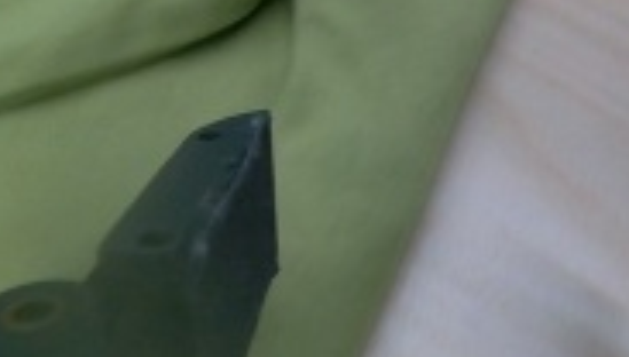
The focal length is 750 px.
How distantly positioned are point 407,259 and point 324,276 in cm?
2.0

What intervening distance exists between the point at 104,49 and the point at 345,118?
5.6 cm

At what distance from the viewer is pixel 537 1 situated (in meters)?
0.16

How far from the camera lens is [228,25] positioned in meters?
0.16

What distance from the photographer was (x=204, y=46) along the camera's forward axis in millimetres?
161

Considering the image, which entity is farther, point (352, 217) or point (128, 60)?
point (128, 60)

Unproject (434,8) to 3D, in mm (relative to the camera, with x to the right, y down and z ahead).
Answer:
(24, -34, 144)

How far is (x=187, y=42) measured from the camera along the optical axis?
159mm

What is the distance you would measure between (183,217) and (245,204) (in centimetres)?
1.2

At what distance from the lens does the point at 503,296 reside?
13.2 centimetres

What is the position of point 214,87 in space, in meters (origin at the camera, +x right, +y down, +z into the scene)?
(-0.020, -0.019, 0.157)

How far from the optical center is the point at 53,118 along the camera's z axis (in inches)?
6.28

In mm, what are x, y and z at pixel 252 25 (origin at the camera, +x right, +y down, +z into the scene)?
(-13, -33, 160)

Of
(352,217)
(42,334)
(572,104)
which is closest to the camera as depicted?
(42,334)

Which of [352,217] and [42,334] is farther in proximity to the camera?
[352,217]

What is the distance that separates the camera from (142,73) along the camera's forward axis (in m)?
0.16

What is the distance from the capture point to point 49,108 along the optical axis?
0.528 ft

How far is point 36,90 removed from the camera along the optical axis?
162 millimetres

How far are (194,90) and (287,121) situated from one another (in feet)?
0.08

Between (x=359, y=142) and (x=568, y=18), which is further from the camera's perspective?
(x=568, y=18)

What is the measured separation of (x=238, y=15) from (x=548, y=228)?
0.08 m

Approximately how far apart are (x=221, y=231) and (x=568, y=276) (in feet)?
0.26

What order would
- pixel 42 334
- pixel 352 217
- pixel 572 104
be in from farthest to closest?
pixel 572 104 > pixel 352 217 > pixel 42 334
